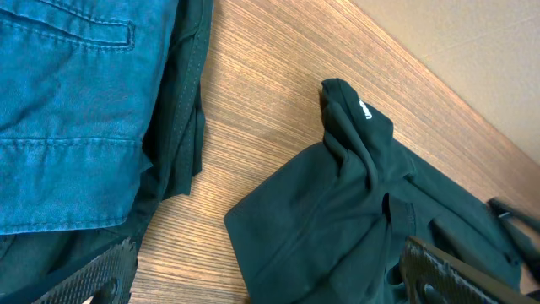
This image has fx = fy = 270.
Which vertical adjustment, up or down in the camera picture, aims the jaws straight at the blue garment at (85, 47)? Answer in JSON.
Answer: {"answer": "up"}
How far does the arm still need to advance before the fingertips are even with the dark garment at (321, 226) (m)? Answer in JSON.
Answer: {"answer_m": 0.141}
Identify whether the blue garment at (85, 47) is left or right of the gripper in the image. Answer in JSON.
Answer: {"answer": "left"}
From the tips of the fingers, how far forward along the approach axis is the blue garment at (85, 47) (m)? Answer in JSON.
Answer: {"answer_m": 0.074}
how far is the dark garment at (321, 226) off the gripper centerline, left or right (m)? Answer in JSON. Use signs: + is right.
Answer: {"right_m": 0.051}
